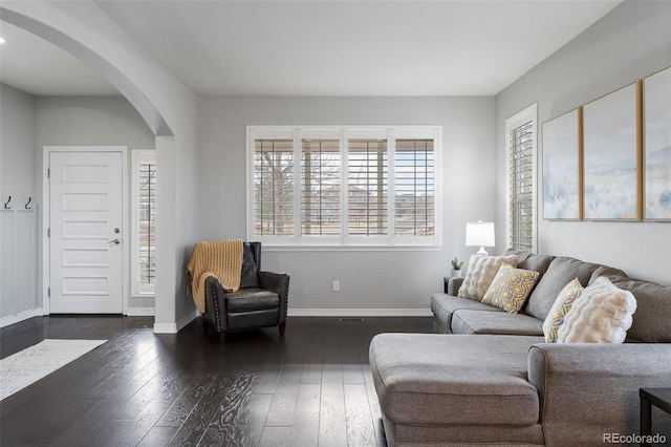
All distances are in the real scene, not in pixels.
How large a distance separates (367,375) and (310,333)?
131cm

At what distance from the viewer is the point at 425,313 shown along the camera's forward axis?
527 cm

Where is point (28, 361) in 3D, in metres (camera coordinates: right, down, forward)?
(-2.55, 1.15, 3.59)

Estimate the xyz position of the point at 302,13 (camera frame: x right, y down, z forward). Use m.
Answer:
(-0.24, -1.51, 3.11)

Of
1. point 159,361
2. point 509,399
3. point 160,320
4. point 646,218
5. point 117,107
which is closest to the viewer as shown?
point 509,399

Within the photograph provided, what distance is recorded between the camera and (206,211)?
5301 millimetres

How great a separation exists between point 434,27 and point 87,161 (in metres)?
4.36

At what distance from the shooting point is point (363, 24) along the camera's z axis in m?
3.29

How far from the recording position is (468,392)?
1949mm

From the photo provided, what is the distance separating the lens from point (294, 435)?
237cm

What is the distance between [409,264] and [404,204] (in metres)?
0.74

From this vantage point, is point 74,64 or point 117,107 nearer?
point 74,64

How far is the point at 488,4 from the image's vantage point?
2.99m

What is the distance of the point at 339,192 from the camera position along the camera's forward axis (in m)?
5.30

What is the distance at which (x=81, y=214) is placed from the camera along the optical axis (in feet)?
17.5

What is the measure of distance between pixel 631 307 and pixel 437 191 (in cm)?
327

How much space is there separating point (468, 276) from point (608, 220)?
1367 mm

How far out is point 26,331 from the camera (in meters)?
4.57

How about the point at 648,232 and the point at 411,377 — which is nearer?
the point at 411,377

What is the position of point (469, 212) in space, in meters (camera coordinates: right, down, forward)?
(1.63, -0.13, 5.27)

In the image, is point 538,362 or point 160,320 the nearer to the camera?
point 538,362

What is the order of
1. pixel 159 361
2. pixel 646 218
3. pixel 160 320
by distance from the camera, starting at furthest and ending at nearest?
pixel 160 320, pixel 159 361, pixel 646 218

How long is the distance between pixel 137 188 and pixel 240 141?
1.39 m
